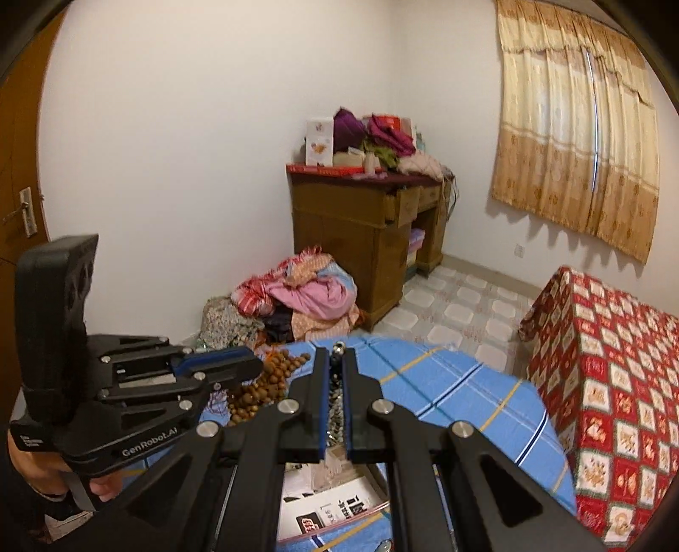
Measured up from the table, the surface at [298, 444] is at 23.6 centimeters.
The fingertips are 21.1 centimeters off the table.
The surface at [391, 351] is 0.0 centimeters above the table.
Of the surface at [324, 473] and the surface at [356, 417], the surface at [356, 417] is higher.
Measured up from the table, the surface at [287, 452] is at 23.5 centimeters.
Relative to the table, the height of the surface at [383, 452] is 23.4 centimeters.
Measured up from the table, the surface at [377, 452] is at 23.4 centimeters.
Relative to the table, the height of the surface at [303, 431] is 23.5 centimeters.
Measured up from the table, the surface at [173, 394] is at 20.4 centimeters.
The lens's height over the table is 30.9 centimeters.
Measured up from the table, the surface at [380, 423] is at 23.6 centimeters.
